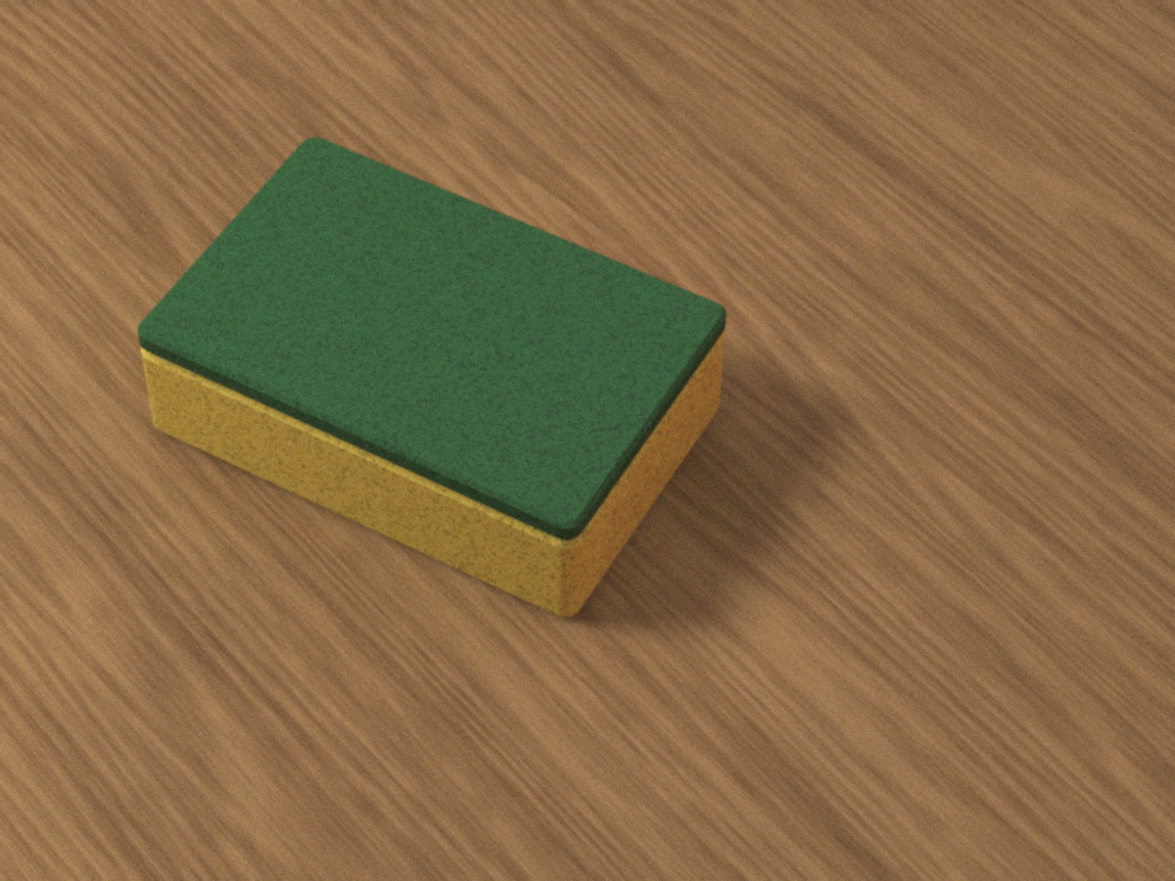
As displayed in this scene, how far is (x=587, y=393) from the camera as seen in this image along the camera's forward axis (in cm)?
59.2

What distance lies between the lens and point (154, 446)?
0.625 metres

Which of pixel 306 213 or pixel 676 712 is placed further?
pixel 306 213

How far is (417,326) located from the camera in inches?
23.75

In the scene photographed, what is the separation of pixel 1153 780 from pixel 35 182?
31.5cm

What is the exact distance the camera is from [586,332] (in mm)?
603

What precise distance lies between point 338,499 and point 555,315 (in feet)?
0.212

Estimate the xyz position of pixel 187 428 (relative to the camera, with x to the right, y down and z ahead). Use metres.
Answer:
(-0.093, -0.003, 0.619)

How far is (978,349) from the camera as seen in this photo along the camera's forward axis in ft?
2.128

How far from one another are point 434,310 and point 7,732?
0.436ft

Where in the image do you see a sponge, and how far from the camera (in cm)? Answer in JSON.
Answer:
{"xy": [436, 371], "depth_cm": 59.5}

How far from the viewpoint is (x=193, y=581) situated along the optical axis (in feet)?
1.971

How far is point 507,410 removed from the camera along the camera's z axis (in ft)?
1.929

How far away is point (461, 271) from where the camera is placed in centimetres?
61.4

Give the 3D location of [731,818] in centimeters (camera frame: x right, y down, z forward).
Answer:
(3.1, 8.0, 56.4)

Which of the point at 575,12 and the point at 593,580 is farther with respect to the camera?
the point at 575,12

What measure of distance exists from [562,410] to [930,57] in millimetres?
186

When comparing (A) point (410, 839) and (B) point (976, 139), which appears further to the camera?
(B) point (976, 139)
